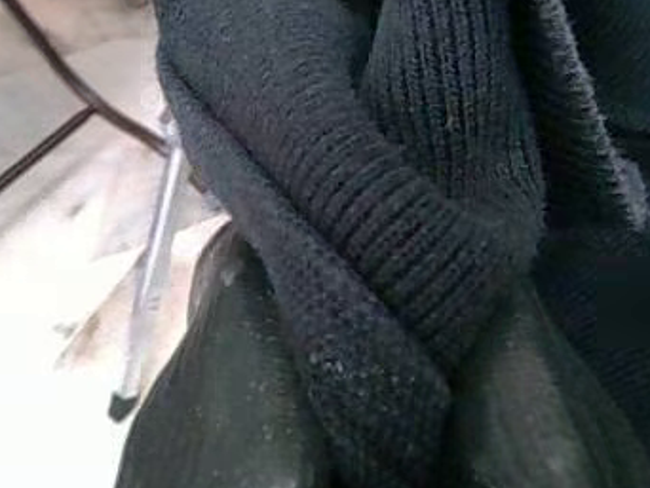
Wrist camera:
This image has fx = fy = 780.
- how far away is point 337,48 from the camera in this shot
Tell me briefly.
- Somewhere near 0.073 m.
- How far is point 208,4 located from point 493,97? Tell me briefly.
- approx 0.033 m
- Estimate the true distance between point 384,187 and point 409,380. Tell me briefly.
- Around 0.015 m.
- I'd like the distance from the camera to point 409,380. Answer in a sentence.
- It's 0.059 m away.
